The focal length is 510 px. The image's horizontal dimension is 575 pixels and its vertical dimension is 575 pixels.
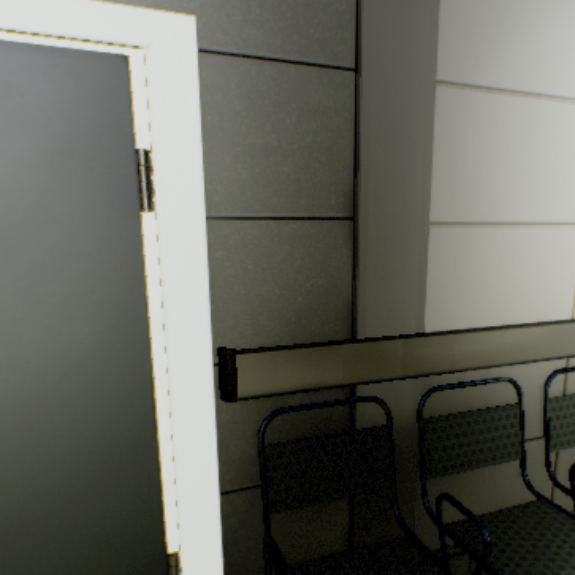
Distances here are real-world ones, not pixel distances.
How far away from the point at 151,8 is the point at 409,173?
0.95m

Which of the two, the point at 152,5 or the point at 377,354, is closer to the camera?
the point at 152,5

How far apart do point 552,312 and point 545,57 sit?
1045mm

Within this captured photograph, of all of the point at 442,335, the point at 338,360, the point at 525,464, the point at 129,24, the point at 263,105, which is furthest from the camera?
the point at 525,464

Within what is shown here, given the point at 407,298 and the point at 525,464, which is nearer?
the point at 407,298

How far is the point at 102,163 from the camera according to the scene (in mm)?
1569

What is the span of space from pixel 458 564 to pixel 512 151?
185 centimetres

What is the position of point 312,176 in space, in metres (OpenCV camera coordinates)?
(0.10, -0.37, 1.78)

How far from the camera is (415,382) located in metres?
1.98

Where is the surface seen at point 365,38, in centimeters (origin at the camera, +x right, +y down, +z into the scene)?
(27, -81, 175)

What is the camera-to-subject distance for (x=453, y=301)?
2.03 m

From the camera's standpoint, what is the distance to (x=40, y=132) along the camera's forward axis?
1.52 m

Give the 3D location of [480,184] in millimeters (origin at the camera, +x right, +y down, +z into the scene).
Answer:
(772, -398, 1998)

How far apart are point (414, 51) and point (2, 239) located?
1.44 m

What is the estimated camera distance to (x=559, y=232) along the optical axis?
2155 mm

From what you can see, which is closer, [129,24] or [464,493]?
[129,24]

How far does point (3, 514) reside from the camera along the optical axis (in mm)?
1583

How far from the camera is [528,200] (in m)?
2.08

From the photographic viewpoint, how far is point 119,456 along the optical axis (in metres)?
1.67

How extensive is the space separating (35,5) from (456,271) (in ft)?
5.21

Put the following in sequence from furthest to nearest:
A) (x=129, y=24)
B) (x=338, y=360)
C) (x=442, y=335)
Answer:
1. (x=442, y=335)
2. (x=338, y=360)
3. (x=129, y=24)

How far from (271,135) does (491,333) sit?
3.85 feet

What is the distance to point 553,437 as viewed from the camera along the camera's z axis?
7.10 feet
